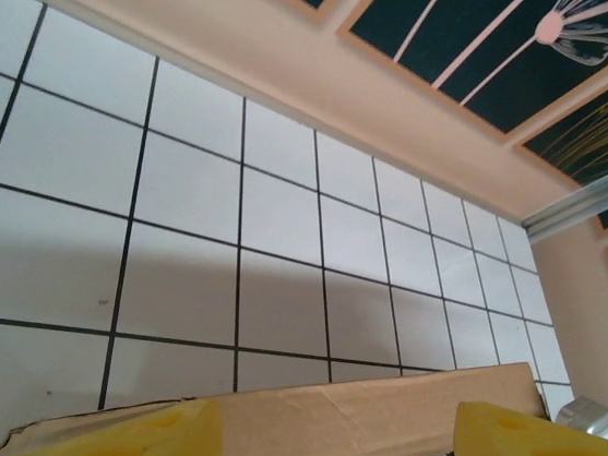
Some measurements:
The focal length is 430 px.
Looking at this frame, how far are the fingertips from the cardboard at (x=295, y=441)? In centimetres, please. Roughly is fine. 11 centimetres
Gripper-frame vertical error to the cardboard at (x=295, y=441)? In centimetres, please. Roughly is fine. 8 centimetres down
